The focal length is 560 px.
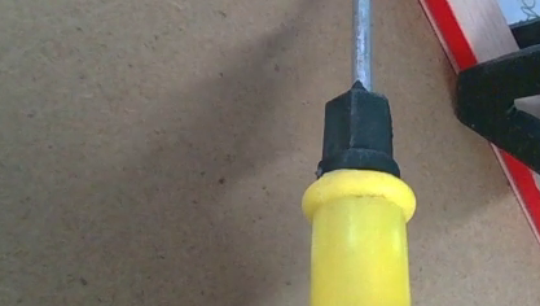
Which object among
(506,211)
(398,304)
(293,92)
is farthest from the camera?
(506,211)

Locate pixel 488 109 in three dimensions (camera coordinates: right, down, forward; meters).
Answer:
(0.055, -0.011, 0.136)

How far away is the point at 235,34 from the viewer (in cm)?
12.8

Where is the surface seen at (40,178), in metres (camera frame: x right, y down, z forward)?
(-0.042, 0.005, 0.111)

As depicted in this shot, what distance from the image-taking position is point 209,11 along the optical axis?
12.6 cm

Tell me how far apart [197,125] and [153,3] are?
0.089 feet

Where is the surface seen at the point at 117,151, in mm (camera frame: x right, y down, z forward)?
(-30, 0, 116)

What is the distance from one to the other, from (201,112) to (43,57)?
0.103ft

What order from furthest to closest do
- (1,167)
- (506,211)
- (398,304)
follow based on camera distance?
1. (506,211)
2. (1,167)
3. (398,304)

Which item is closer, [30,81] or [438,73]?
[30,81]

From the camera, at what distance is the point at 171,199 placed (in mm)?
119

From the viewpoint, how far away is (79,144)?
0.114m

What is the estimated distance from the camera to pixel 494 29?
0.466 feet

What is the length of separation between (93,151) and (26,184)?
1.3 cm

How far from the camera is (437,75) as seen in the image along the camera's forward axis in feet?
0.480

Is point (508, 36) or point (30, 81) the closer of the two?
point (30, 81)

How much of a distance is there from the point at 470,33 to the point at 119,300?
104 millimetres

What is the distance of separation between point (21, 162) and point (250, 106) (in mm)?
46

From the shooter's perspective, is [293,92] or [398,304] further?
[293,92]

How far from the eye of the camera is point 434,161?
14.3cm

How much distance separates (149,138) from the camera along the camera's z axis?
0.390 feet

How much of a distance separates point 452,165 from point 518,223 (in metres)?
0.029

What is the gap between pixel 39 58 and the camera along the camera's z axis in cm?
11.4
